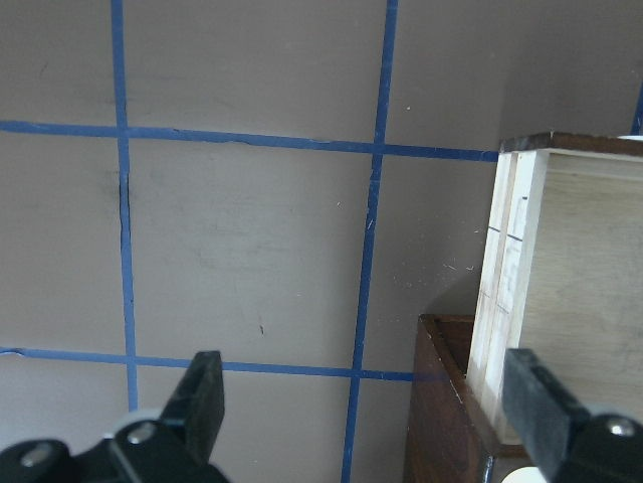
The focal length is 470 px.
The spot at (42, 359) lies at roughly 49 cm from the camera.
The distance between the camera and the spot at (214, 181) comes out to 45 cm.
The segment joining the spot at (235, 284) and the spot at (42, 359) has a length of 22 cm.
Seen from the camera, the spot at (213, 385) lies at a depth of 13 cm.
